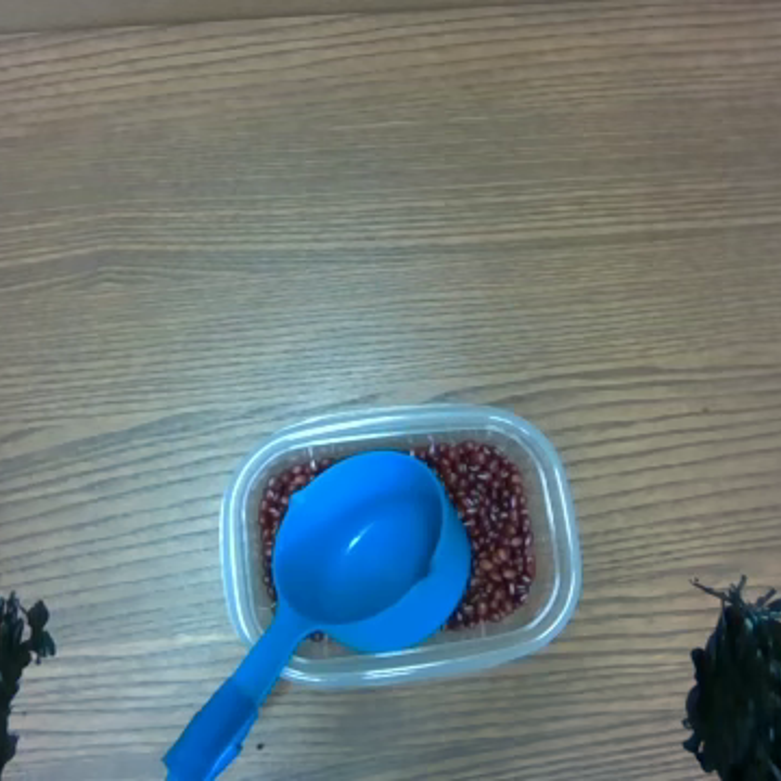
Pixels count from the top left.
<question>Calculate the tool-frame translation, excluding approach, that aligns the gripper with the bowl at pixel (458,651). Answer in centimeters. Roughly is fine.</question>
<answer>4 cm to the right / 16 cm down.</answer>
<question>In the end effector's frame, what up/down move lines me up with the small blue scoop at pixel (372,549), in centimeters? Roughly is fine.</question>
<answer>10 cm down.</answer>
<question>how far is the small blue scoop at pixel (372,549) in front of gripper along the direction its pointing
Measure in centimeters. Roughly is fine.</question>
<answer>16 cm.</answer>
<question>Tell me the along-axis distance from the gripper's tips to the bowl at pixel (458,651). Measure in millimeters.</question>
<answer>163 mm.</answer>
